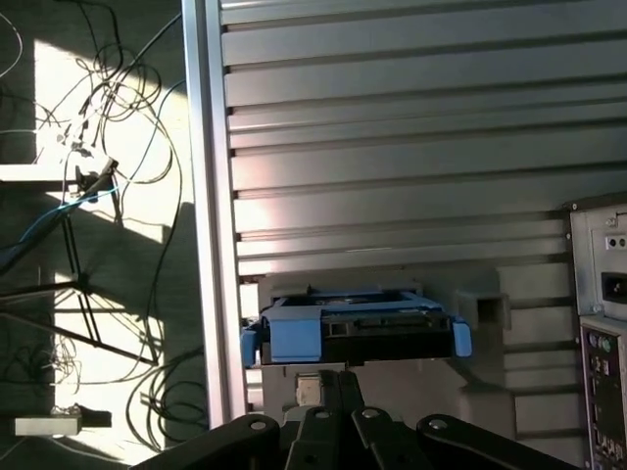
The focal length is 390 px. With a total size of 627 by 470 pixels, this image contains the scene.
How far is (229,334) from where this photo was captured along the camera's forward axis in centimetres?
36.3

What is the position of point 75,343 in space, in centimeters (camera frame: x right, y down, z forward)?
(-75.3, 32.7, 121.5)

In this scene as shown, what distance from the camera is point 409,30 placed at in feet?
1.175

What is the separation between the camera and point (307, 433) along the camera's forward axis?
99 mm

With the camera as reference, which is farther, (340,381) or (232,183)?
(232,183)

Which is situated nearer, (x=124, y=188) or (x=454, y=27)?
(x=454, y=27)

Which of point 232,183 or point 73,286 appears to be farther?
point 73,286

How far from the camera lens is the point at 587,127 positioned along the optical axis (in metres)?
0.351

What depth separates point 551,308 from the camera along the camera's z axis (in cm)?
34.9

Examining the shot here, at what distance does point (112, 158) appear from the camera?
1209 millimetres

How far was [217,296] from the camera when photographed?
0.363 m

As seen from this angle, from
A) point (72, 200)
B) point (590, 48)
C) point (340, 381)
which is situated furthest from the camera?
point (72, 200)

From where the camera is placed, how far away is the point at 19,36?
48.25 inches

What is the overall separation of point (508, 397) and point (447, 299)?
145mm

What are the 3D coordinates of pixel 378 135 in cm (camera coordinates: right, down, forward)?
(6.0, -9.7, 35.8)

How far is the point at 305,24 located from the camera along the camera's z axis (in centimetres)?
36.2

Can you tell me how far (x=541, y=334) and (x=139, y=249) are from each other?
1.144 meters

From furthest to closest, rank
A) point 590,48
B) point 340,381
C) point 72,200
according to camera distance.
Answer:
point 72,200 → point 590,48 → point 340,381

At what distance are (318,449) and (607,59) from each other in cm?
43.1

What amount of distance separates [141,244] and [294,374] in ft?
3.343

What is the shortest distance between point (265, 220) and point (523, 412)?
11.57 inches

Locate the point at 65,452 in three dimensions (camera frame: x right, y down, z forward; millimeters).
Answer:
(-791, 678, 1220)

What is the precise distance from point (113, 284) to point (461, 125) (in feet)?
3.852
